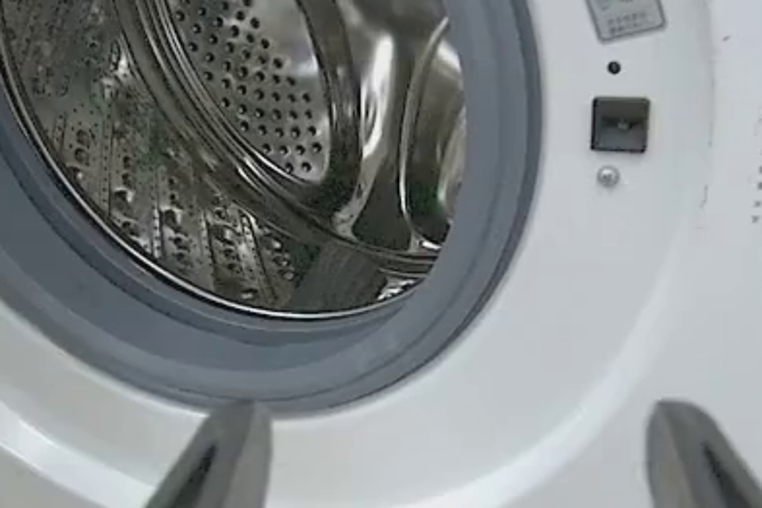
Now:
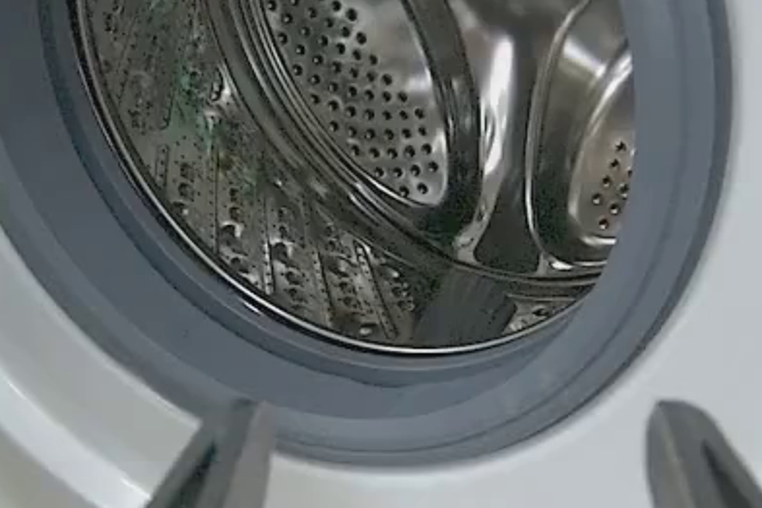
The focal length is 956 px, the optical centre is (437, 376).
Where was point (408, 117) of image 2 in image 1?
[295, 100]
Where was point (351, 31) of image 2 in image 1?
[246, 16]
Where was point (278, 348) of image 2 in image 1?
[162, 305]
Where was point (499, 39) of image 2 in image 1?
[380, 36]
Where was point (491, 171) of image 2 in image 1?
[370, 155]
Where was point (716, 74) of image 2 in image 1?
[528, 105]
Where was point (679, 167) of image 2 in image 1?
[499, 176]
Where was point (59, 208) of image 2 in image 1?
out of view
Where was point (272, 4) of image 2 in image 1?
out of view
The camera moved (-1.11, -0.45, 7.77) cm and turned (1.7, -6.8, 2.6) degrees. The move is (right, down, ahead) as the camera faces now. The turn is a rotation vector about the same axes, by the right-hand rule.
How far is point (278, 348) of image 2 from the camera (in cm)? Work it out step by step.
Match in image 1: (162, 305)
Lens distortion: small
With the camera's turn undone = (162, 305) rotated by (-1.7, 6.8, -2.6) degrees = (279, 345)
Disparity in y = 345 - 348 = -3 px, too small to triangulate
Depth by eye ≈ 49.9 cm
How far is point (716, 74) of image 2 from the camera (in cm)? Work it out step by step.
Match in image 1: (528, 105)
Lens distortion: small
With the camera's turn undone = (528, 105) rotated by (-1.7, 6.8, -2.6) degrees = (631, 124)
Disparity in x = 631 - 716 = -85 px
Pixels from centre = 631 - 437 = 194 px
Depth = (focal length * move right - pixels from centre * move ahead) / disparity = (956 * (-1.11) - 194 * 7.77) / (-85) = (-1061.16 - 1507.38) / (-85) = -2568.54 / (-85) = 30.2 cm
